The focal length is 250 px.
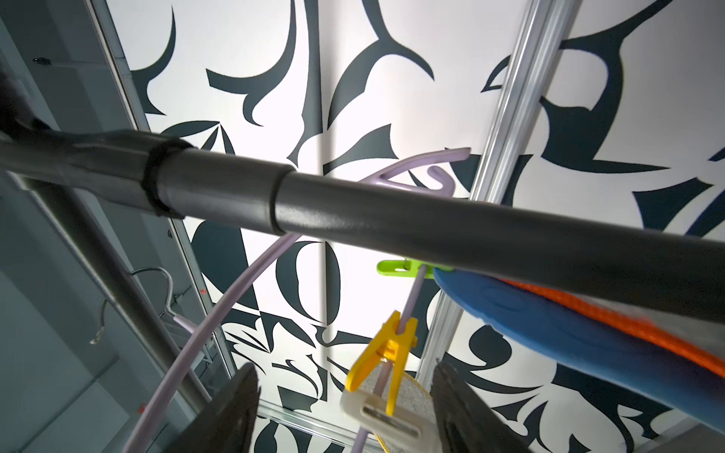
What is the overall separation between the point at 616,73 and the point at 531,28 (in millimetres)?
94

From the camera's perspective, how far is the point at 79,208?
0.477 ft

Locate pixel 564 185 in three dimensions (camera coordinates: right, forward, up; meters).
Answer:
(0.261, 0.306, 0.049)

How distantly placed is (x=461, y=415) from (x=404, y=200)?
0.065m

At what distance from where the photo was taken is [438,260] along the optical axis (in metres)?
0.077

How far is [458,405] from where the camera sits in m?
0.081

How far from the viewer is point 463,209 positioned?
74 mm

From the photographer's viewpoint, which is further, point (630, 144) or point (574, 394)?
point (574, 394)

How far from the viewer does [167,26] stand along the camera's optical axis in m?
0.337

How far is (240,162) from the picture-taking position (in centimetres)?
8.5

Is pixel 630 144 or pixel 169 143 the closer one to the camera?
pixel 169 143

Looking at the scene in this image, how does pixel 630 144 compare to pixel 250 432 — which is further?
pixel 630 144

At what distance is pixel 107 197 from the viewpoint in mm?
95

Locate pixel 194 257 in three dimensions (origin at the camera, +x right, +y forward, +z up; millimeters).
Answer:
(-341, 561, -59)

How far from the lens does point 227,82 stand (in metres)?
0.351

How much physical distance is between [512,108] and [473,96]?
0.141 ft

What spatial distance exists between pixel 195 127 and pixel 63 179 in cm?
35.6

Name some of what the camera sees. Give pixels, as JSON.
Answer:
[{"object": "yellow peg", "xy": [386, 353]}, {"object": "orange-rimmed insole", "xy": [588, 325]}, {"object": "green peg", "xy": [396, 268]}]
